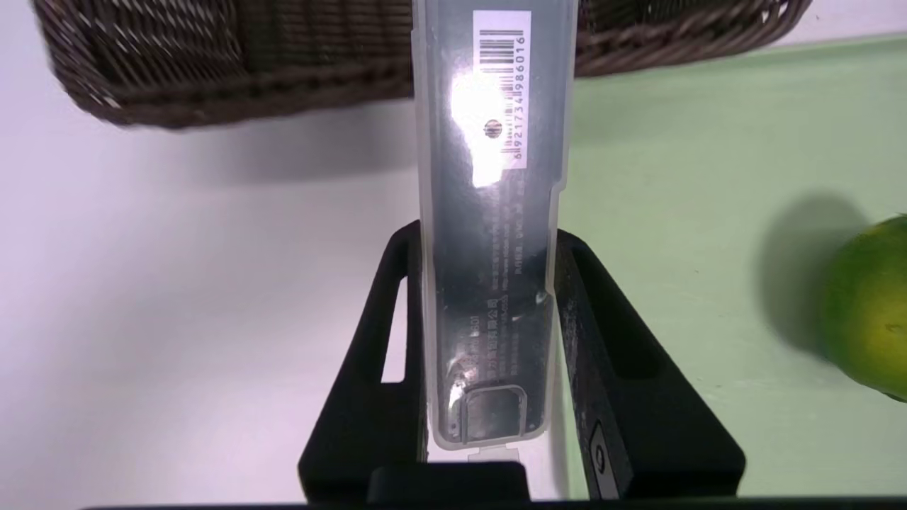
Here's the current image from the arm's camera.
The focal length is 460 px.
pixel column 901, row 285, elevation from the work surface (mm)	57
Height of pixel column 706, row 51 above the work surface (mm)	95
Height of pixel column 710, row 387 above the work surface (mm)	0
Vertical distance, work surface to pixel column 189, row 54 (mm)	52
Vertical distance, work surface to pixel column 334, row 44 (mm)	17
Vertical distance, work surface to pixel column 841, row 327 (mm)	42
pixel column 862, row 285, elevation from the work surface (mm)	49
